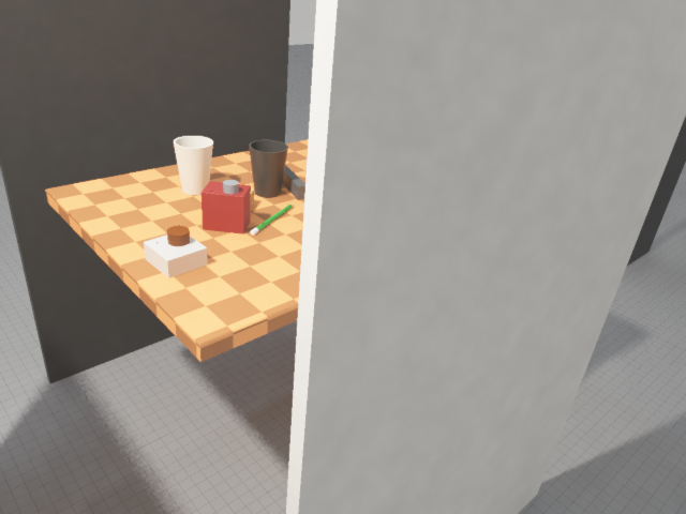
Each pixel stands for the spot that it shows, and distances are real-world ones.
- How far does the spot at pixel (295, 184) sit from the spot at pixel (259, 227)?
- ~16.3cm
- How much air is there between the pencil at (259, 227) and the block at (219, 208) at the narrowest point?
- ~1.0cm
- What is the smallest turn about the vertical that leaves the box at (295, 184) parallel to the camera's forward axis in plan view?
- ~30 degrees
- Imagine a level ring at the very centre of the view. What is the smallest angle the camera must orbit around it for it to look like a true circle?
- ~60 degrees
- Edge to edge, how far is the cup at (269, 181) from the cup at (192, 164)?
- ~6.6cm
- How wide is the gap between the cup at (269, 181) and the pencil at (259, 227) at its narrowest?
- ~5.0cm
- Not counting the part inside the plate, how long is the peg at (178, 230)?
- ~1.9cm
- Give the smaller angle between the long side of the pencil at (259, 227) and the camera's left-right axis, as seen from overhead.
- ~65 degrees
